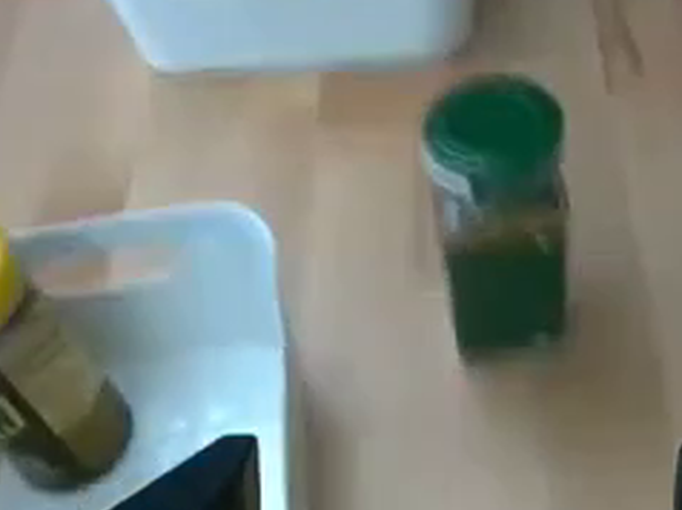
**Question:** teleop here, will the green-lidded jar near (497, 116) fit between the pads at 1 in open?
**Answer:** No

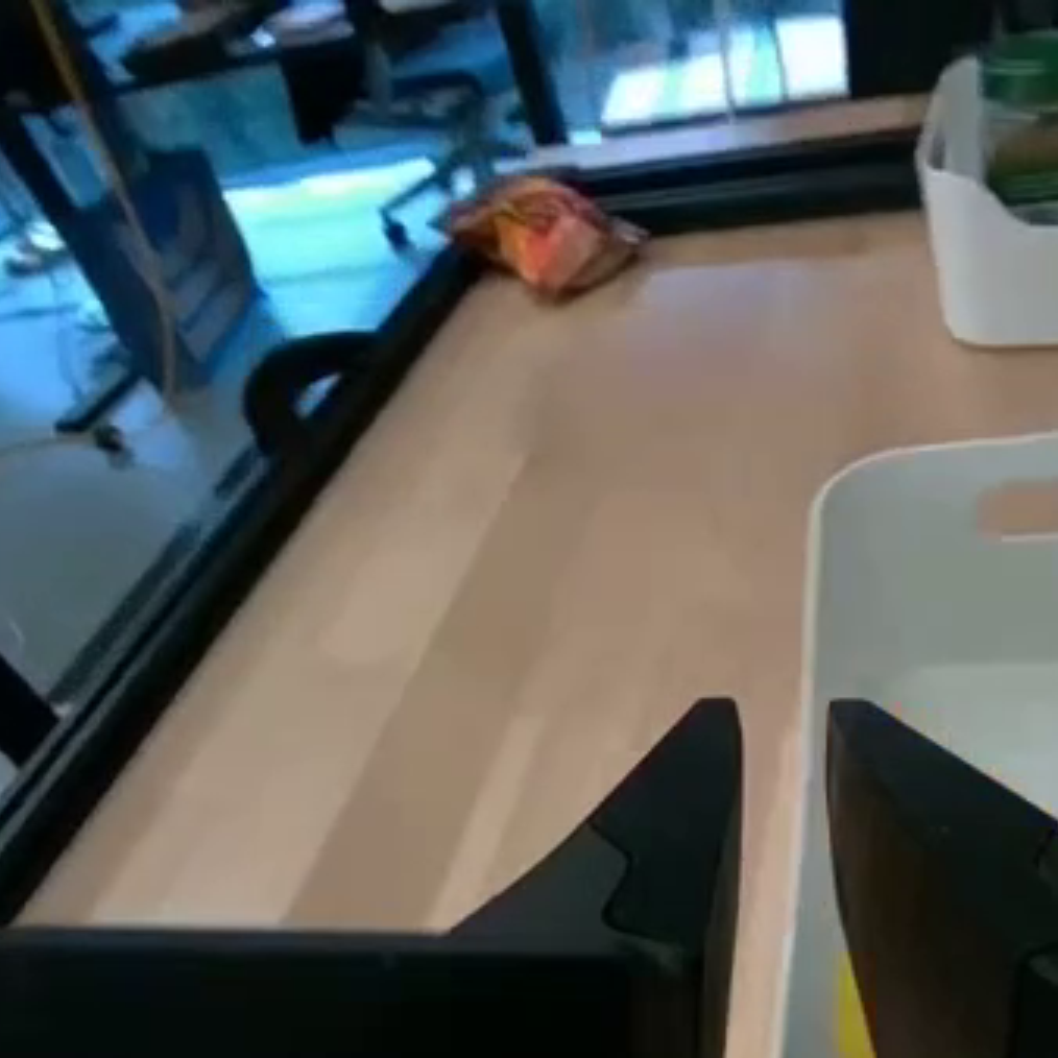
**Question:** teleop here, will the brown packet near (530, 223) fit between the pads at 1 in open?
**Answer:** No

